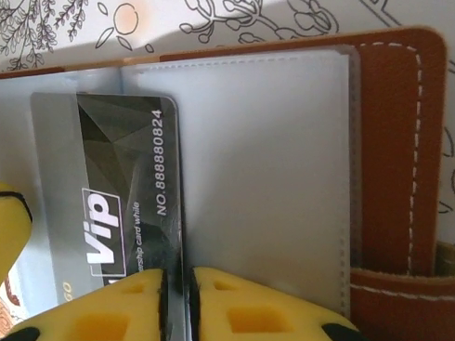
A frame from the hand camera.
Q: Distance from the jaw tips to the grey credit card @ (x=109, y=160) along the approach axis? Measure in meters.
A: Along the gripper's pointing direction, the grey credit card @ (x=109, y=160) lies ahead of the fingertips by 0.016 meters.
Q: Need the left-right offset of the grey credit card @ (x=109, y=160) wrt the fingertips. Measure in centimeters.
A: The off-center distance of the grey credit card @ (x=109, y=160) from the gripper centerline is 1.8 centimeters left.
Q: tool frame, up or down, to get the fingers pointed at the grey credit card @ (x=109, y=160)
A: In the gripper's own frame, the vertical direction toward the grey credit card @ (x=109, y=160) is up.
